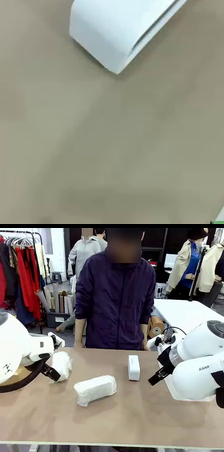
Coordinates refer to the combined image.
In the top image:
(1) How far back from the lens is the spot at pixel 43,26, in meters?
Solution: Roughly 0.279 meters.
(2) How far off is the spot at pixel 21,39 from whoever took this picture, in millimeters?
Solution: Roughly 274 millimeters.
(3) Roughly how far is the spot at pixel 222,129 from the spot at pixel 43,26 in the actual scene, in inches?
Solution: Roughly 6.5 inches.
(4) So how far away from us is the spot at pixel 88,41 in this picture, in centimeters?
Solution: Roughly 25.1 centimeters.
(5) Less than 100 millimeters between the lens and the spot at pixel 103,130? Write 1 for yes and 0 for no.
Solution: 0
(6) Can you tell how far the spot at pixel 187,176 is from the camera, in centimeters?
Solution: Roughly 27.6 centimeters.
